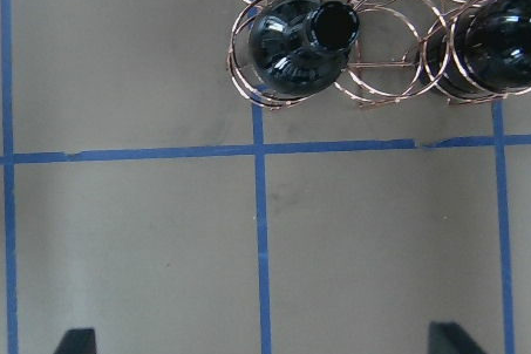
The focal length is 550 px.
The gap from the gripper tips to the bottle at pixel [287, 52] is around 22.8 cm.
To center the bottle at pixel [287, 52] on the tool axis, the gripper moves 3.3 cm right and 9.1 cm up.
